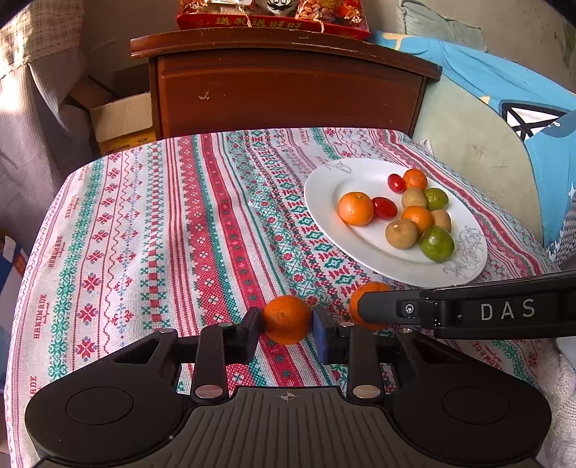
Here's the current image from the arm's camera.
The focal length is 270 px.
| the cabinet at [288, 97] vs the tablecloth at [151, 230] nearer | tablecloth |
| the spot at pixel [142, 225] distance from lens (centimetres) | 22.0 |
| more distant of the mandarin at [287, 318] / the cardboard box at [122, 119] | cardboard box |
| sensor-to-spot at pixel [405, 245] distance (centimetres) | 21.5 |
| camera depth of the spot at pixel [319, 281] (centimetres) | 19.7 |
